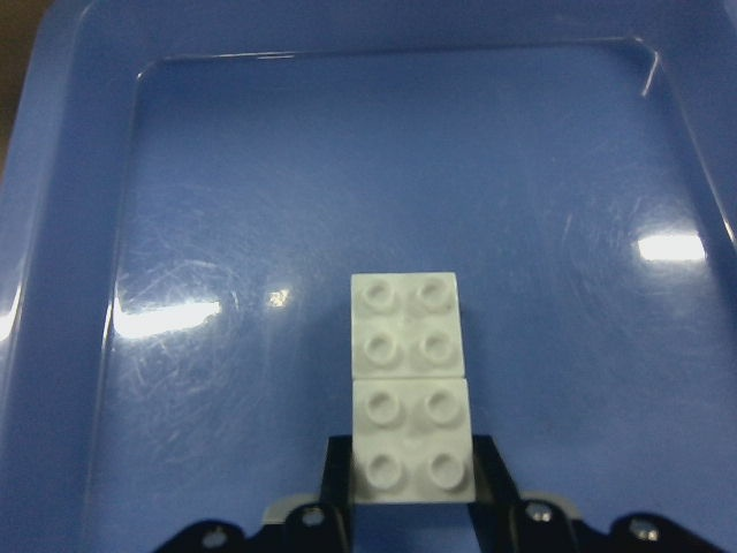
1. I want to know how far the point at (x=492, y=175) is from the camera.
Roughly 20.1 cm.
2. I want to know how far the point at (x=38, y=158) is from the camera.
Roughly 16.6 cm.
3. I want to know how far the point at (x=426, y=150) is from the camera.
Roughly 20.5 cm.
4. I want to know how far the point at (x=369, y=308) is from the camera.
Roughly 15.7 cm.
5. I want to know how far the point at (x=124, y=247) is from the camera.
Roughly 18.7 cm.
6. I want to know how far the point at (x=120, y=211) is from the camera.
Roughly 19.2 cm.
